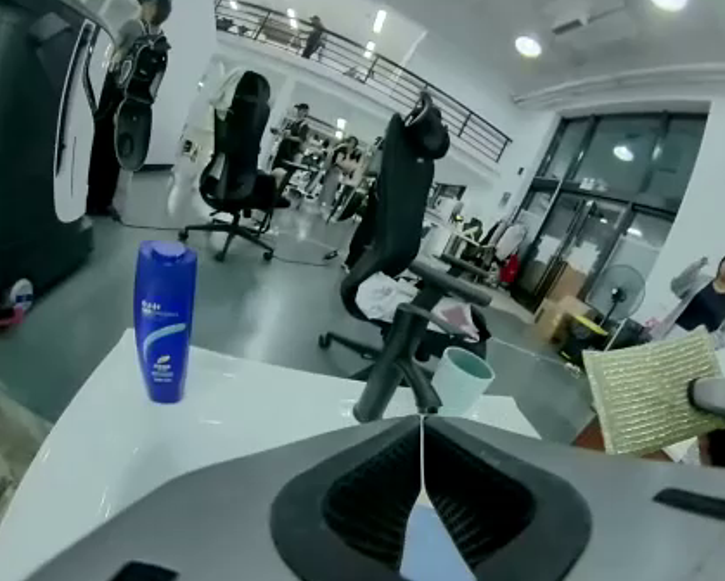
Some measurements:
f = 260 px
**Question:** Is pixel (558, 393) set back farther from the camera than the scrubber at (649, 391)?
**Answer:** Yes

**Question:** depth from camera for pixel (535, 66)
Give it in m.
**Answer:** 3.7

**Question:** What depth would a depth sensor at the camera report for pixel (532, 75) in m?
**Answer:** 3.9

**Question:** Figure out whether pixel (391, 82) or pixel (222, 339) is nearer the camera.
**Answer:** pixel (222, 339)

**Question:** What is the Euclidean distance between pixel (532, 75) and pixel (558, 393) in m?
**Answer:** 6.3

